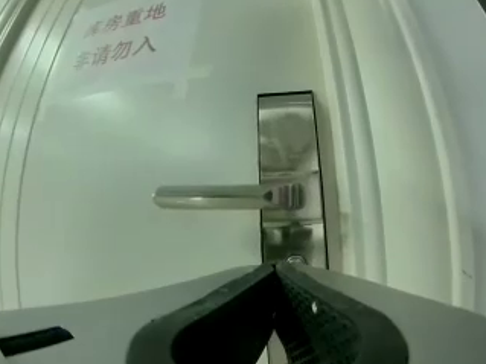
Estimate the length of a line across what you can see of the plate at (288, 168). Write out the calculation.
Actual span ≈ 6.2 cm
Edges: (261, 182), (321, 179)
Span in pixels = sqrt((321 - 261)^2 + (182 - 179)^2) = 60 px
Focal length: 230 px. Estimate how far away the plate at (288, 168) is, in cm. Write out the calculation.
Distance = focal length * actual span / span in pixels = 230 * 6.2 / 60 = 23.8 cm
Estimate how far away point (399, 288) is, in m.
0.169
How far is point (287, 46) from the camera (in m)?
0.291
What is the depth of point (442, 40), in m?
0.243
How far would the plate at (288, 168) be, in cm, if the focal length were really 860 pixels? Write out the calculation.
Distance = focal length * actual span / span in pixels = 860 * 6.2 / 60 = 88.9 cm
